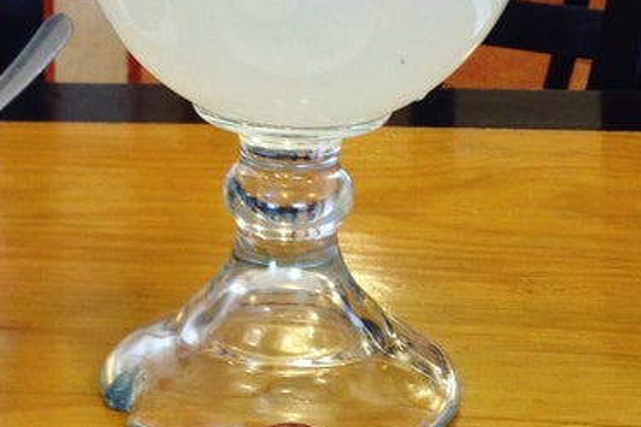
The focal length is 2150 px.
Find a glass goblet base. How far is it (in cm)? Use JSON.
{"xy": [285, 324], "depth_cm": 63.8}
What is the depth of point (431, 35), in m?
0.56
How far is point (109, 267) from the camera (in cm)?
70.7
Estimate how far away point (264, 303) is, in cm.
63.8
